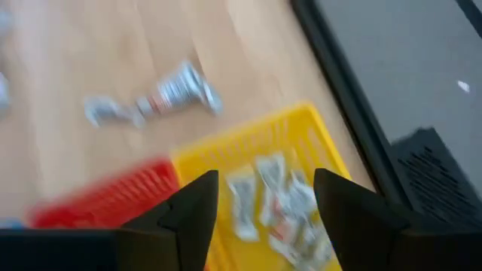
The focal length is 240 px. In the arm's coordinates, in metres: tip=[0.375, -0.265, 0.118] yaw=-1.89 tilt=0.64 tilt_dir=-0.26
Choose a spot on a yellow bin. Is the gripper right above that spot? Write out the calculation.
Yellow bin: pixel (291, 132)
Going straight down, the gripper lands at: (259, 193)
Error right in the image: about 0.027 m
Error up in the image: about 0.048 m
Image right, in the arm's axes = (cos(yaw), sin(yaw)) = (cos(-1.89), sin(-1.89)) = (-0.314, -0.949)
Image up, in the arm's axes = (-sin(yaw), cos(yaw)) = (0.949, -0.314)
Move = error right * image right + error up * image up = 0.027 * (-0.314, -0.949) + 0.048 * (0.949, -0.314) = (0.037, -0.041) m
Target = tip + move = (0.375, -0.265) + (0.037, -0.041) = (0.412, -0.306) m
Distance to move = sqrt(0.037^2 + (-0.041)^2) = 0.055 m
Lined up (within 0.02 m)? 0.055 >= 0.02, so no
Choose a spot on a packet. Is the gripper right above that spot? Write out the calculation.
Packet: pixel (242, 179)
Going straight down, the gripper lands at: (259, 193)
Error right in the image: about -0.015 m
Error up in the image: about 0.011 m
Image right, in the arm's axes = (cos(yaw), sin(yaw)) = (cos(-1.89), sin(-1.89)) = (-0.314, -0.949)
Image up, in the arm's axes = (-sin(yaw), cos(yaw)) = (0.949, -0.314)
Move = error right * image right + error up * image up = -0.015 * (-0.314, -0.949) + 0.011 * (0.949, -0.314) = (0.015, 0.011) m
Target = tip + move = (0.375, -0.265) + (0.015, 0.011) = (0.390, -0.254) m
Distance to move = sqrt(0.015^2 + 0.011^2) = 0.019 m
Lined up (within 0.02 m)? 0.019 < 0.02, so yes
